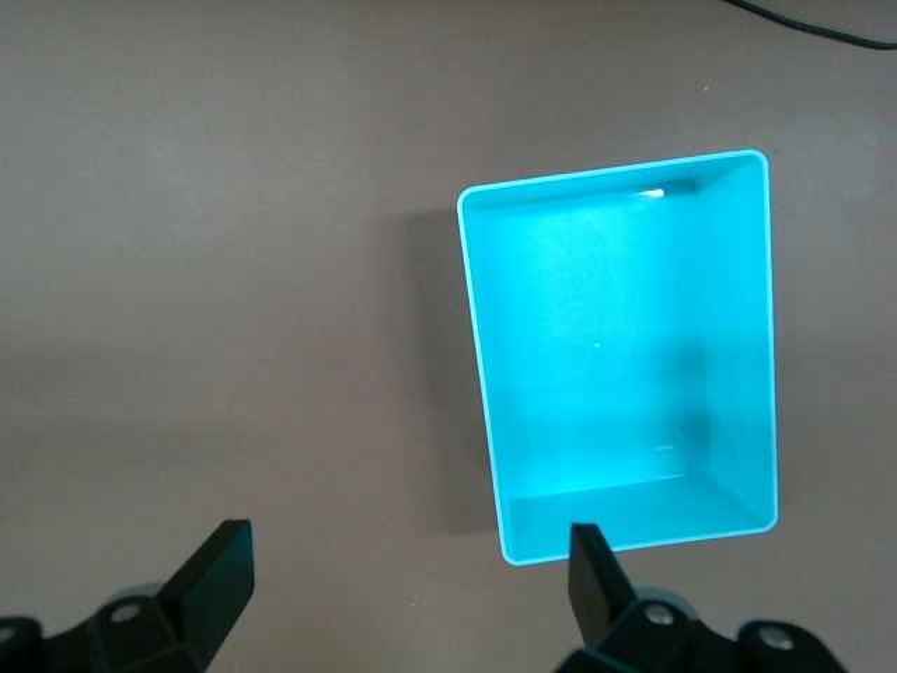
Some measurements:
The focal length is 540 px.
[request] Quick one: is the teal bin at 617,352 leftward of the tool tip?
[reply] No.
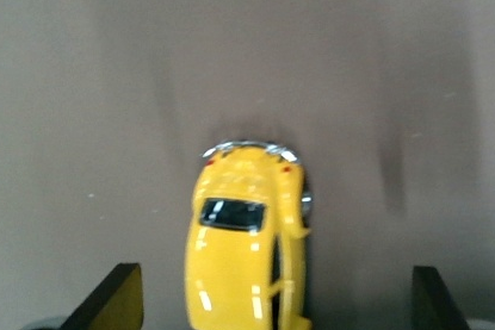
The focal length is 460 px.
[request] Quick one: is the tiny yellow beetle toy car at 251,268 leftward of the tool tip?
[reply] Yes.
